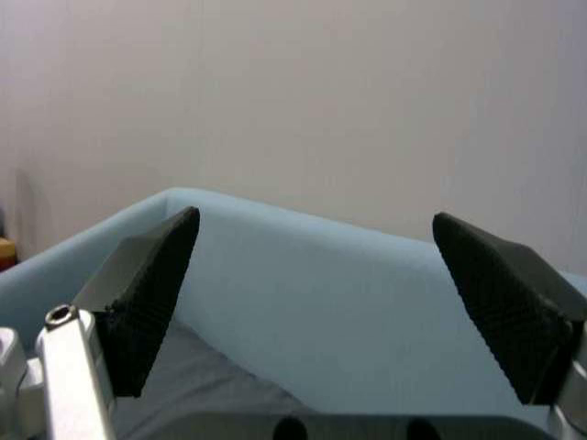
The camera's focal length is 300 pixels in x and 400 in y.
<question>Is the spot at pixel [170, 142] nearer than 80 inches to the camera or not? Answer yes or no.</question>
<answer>yes</answer>
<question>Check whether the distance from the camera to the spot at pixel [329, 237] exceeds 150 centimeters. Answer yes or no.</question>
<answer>no</answer>
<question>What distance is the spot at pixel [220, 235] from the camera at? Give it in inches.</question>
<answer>Estimated at 39.1 inches.</answer>
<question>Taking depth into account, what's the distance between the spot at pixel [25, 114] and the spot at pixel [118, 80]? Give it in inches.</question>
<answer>They're about 49.6 inches apart.</answer>
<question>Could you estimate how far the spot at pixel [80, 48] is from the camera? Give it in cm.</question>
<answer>161.9 centimeters from the camera.</answer>
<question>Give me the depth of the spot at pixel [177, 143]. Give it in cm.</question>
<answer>About 124.7 centimeters.</answer>
